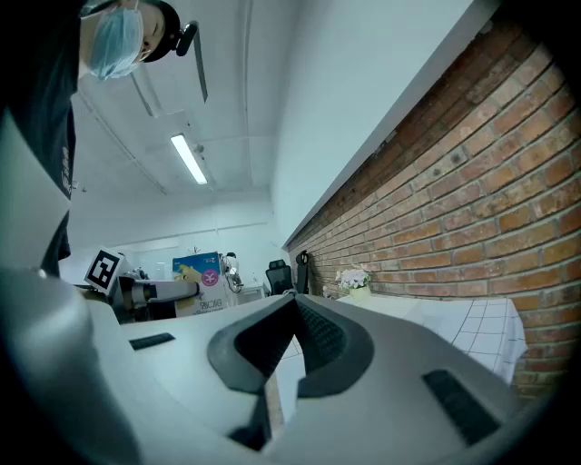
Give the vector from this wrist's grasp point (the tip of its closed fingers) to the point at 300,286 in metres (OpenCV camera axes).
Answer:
(0.102, 0.630, 1.476)

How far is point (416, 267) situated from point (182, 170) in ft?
12.225

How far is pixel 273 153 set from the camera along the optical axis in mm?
2506

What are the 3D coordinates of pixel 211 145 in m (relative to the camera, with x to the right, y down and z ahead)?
(-1.460, -1.519, 2.035)

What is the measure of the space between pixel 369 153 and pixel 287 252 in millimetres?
2963

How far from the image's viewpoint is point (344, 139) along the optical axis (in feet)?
1.899

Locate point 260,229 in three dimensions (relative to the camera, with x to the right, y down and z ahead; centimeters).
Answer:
(-78.1, -1.7, 338.7)

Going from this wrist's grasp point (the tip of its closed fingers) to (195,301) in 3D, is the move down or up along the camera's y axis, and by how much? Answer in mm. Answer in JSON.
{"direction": "down", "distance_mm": 70}

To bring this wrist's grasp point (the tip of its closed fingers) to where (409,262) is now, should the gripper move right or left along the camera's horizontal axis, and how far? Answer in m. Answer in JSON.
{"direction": "right", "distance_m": 0.516}

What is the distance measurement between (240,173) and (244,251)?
185.0 centimetres

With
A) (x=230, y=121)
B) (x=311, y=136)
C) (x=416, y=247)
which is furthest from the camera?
(x=230, y=121)

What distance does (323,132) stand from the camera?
0.735 meters

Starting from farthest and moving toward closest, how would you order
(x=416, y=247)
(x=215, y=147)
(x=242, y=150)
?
(x=242, y=150)
(x=215, y=147)
(x=416, y=247)

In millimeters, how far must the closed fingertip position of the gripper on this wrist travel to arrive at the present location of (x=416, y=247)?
616

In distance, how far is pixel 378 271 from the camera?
0.671m

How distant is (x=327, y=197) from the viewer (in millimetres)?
973

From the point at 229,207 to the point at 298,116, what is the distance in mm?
2899

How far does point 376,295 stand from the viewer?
67.3 cm

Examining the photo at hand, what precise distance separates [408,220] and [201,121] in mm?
2690

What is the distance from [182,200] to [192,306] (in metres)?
4.156

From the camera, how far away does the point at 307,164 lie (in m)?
1.066

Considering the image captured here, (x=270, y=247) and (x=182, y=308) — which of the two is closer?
(x=182, y=308)

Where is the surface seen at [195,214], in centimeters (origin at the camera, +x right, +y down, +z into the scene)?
(-249.2, -39.3, 311.2)

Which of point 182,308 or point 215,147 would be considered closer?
point 182,308

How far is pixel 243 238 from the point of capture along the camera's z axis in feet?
10.672

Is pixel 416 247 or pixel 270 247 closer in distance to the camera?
pixel 416 247

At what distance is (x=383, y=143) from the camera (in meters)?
0.506
